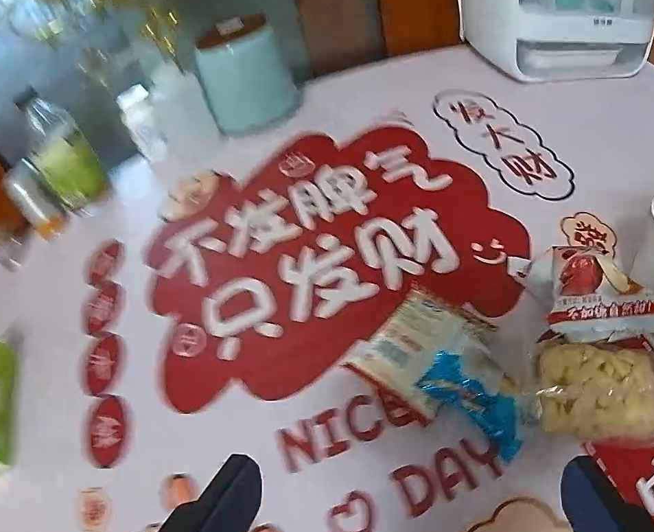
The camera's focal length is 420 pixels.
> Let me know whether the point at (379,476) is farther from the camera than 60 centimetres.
no
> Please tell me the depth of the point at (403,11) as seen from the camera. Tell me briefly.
Around 53.3 centimetres.
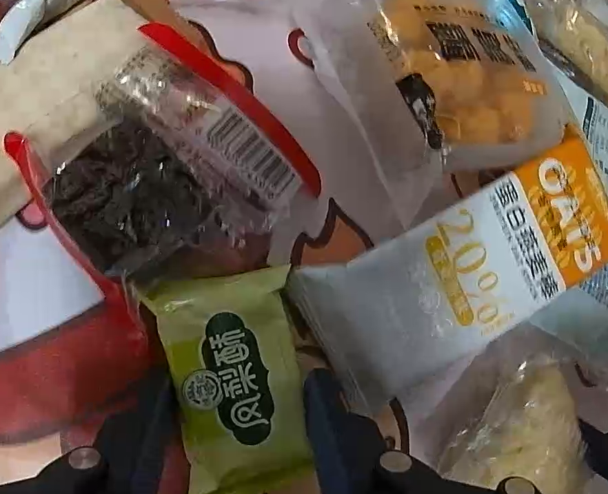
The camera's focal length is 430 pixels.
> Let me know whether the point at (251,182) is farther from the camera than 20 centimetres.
no
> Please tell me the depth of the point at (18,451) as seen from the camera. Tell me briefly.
Around 10.0 centimetres.
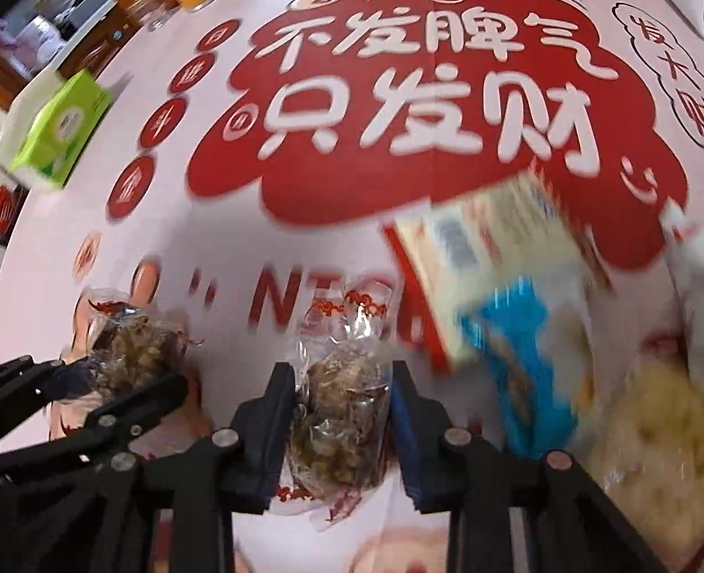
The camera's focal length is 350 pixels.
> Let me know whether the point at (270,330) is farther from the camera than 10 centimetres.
yes
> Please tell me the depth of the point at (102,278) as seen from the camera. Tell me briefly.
Around 20.0 centimetres.
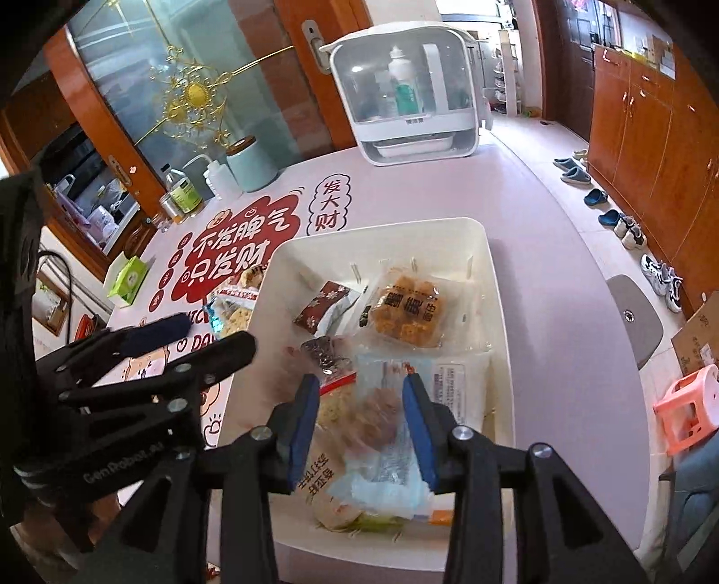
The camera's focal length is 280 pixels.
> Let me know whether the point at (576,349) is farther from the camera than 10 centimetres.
yes
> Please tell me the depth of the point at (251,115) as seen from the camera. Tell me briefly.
Around 56.2 centimetres.
